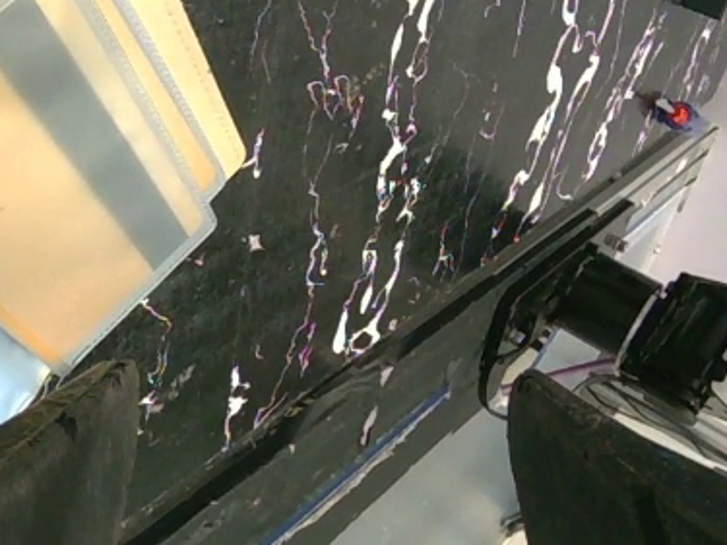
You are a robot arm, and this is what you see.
Is pixel (309, 260) more than 200 mm from where the picture was taken?
Answer:
Yes.
Distance of pixel (24, 12) from the lens? Tell me briefly.
Answer:
The depth is 150 mm.
I need to know which of pixel (601, 161) and pixel (158, 274) is farther from the camera. Tell me briefly.
Answer:
I'd go with pixel (601, 161).
I wonder if pixel (289, 319) is further away from the camera than pixel (710, 412).
Answer:
No.
What is the distance between the camera and pixel (621, 210)? Tell me briefly.
Answer:
It's roughly 649 mm from the lens.
distance pixel (601, 161) and pixel (710, 412)
Tell me briefly.
Answer:
About 181 mm.
